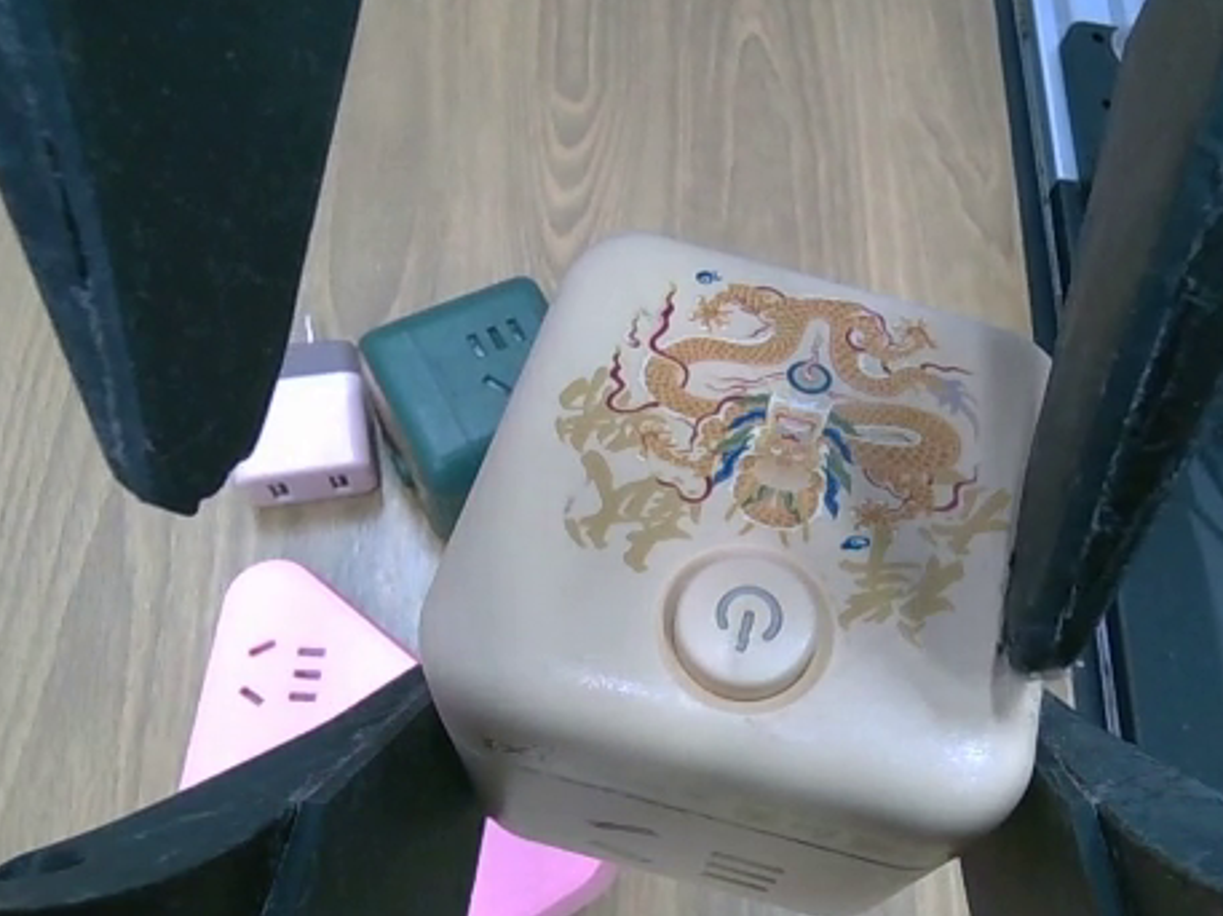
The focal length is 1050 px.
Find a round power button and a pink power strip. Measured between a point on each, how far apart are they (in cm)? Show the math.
Round power button: at (745, 617), depth ≈ 9.3 cm
Pink power strip: at (293, 657), depth ≈ 28.8 cm
Offset in the image plane ≈ 13.0 cm
Depth offset = 28.8 - 9.3 = 19.5 cm
Total distance = √(offset in the image plane² + depth offset²) = √(13.0² + 19.5²) = 23.4 cm
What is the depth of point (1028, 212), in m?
0.447
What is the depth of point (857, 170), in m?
0.436
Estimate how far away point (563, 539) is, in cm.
9.6
